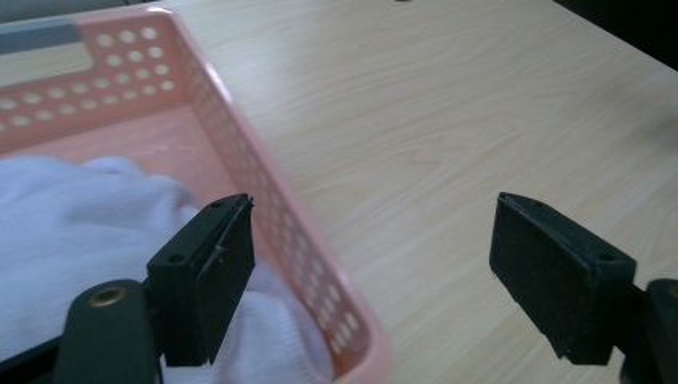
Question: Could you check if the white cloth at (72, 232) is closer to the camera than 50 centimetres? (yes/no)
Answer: Yes

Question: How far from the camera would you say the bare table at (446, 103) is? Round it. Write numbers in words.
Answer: Thirty-seven centimetres

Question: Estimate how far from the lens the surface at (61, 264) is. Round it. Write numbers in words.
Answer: Nineteen centimetres

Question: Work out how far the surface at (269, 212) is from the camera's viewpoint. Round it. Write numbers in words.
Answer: Twenty-one centimetres

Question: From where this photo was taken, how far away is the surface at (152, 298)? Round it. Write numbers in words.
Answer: Seven centimetres

